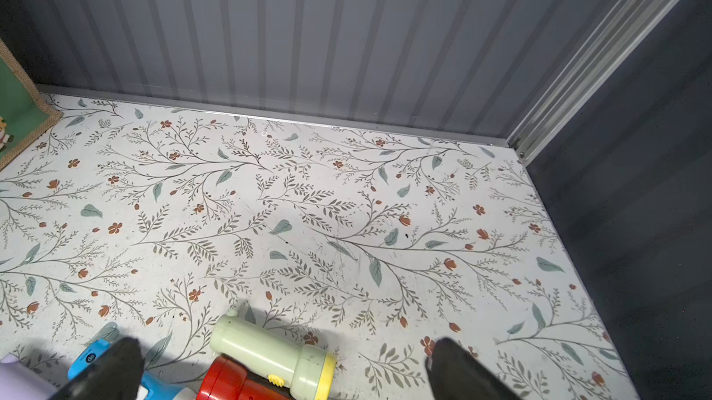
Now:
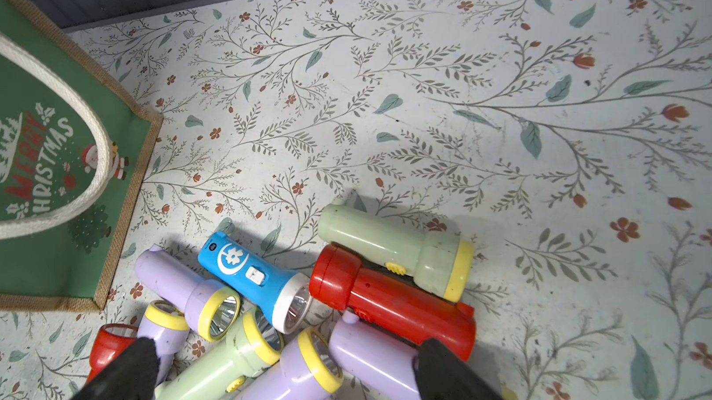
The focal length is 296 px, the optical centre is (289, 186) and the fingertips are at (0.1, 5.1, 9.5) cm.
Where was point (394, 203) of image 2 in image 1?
[279, 316]
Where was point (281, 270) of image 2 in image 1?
[166, 385]
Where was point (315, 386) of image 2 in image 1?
out of view
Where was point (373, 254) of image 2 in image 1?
[258, 366]
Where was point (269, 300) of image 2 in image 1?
out of view
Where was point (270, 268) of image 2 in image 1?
[155, 383]
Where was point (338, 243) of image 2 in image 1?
[227, 354]
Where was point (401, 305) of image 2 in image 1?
out of view
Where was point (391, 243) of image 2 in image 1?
[274, 356]
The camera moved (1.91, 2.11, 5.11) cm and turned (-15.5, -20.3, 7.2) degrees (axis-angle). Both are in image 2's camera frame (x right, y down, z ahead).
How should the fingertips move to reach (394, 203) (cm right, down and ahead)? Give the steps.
In image 1: (279, 316)
Lens distortion: small, but non-square pixels can throw off triangulation
Depth by eye ≈ 28.0 cm
Right of the camera = (x - centre x) * depth / focal length = (394 - 289) * 28.0 / 296 = 9.9 cm
Down from the camera = (y - centre y) * depth / focal length = (203 - 186) * 28.0 / 296 = 1.6 cm
From the fingertips = (right, down, depth) - fingertips = (9.9, 1.6, 28.0) - (0.1, 5.1, 9.5) = (9.8, -3.5, 18.5) cm
Is that point where the fingertips would close? no
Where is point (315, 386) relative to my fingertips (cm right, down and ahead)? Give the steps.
In image 1: out of view, so can't triangulate
Depth by eye ≈ 21.0 cm
Right of the camera ≈ 1.8 cm
Down from the camera ≈ 13.3 cm
From the fingertips = (right, down, depth) - fingertips = (1.8, 13.3, 21.0) - (0.1, 5.1, 9.5) = (1.7, 8.2, 11.5) cm
Is that point where the fingertips would close? no
